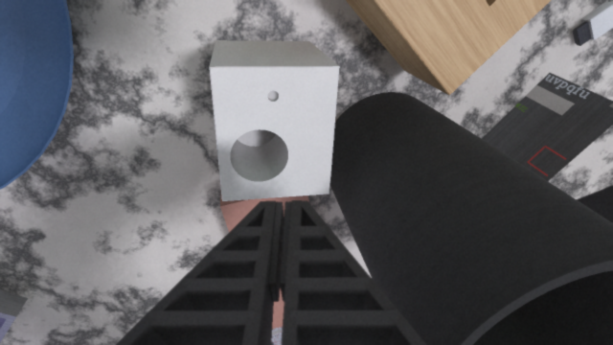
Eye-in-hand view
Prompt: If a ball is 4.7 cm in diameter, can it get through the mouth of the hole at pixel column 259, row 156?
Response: No

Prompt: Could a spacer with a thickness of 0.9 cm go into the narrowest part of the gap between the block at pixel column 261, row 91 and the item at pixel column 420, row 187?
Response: Yes

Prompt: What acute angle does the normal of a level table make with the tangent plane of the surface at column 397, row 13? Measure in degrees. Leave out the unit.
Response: 90

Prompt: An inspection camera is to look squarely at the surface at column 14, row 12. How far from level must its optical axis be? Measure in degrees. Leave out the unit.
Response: 90

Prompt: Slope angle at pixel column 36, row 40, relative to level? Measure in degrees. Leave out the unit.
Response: 25

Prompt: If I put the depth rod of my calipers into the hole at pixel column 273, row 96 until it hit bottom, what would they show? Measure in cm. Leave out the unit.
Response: 0.4

